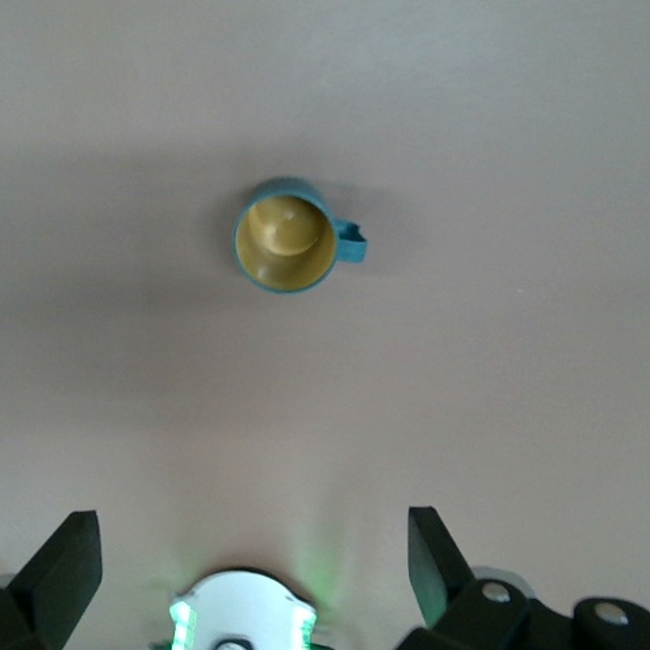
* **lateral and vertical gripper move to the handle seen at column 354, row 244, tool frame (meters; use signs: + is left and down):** (-0.07, -0.10)
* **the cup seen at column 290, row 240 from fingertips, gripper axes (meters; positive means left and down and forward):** (-0.02, -0.10, 0.35)
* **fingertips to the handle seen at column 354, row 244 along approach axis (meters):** 0.29
